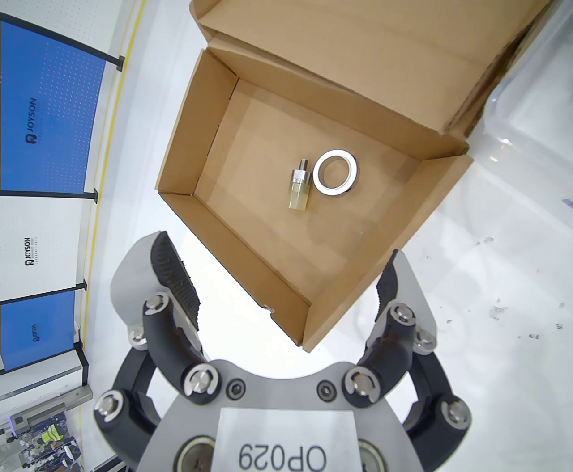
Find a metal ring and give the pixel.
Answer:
(335, 191)

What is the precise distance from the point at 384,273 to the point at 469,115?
0.126 metres

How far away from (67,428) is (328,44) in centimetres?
537.4

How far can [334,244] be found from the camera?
25.4 centimetres

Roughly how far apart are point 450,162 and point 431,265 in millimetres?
102

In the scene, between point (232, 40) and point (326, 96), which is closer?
point (326, 96)

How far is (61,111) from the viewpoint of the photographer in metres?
1.502

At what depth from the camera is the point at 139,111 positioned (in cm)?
151.6

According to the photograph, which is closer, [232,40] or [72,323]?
[232,40]

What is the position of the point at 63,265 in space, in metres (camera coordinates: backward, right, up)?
(-2.268, -2.375, -0.314)

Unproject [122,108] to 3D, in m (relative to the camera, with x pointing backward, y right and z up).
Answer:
(-1.635, -1.218, 1.028)

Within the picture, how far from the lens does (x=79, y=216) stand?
2129mm

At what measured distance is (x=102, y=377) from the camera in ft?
8.789

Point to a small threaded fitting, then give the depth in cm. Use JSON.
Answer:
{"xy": [299, 187], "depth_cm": 25.5}

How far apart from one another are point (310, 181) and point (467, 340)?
0.747 feet

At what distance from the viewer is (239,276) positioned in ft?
0.838

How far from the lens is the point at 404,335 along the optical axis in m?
0.073

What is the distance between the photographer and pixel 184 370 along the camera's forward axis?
0.213 feet

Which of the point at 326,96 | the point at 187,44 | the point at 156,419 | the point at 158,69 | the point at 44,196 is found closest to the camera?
the point at 156,419
